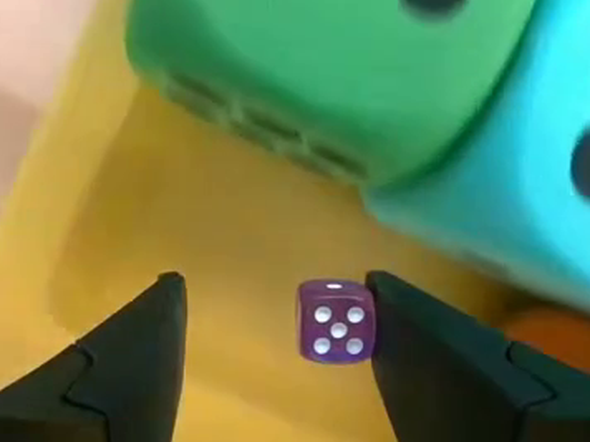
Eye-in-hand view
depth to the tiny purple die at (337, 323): 10 cm.
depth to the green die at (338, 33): 11 cm.
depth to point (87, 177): 18 cm.
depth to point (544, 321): 19 cm.
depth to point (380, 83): 11 cm.
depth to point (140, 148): 18 cm.
